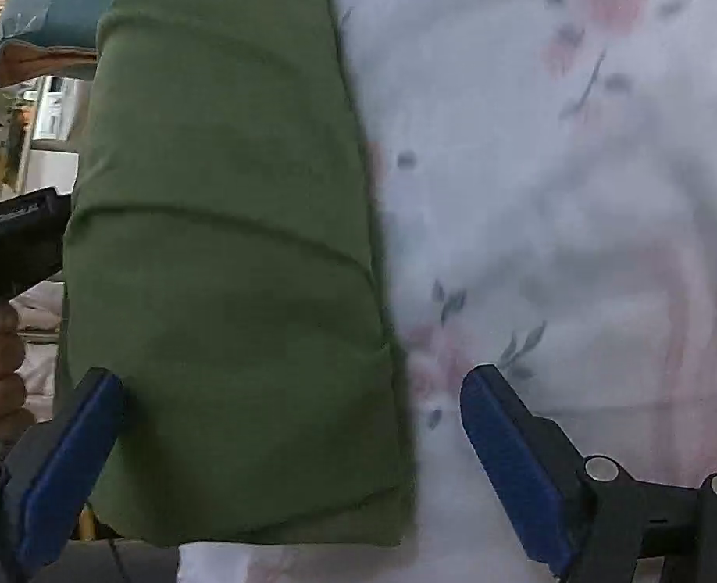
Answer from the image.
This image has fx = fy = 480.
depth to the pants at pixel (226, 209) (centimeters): 13.2
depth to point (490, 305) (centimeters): 13.4
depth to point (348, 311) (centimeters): 14.2
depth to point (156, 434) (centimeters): 11.6
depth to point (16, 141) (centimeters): 238.2
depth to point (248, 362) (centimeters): 12.7
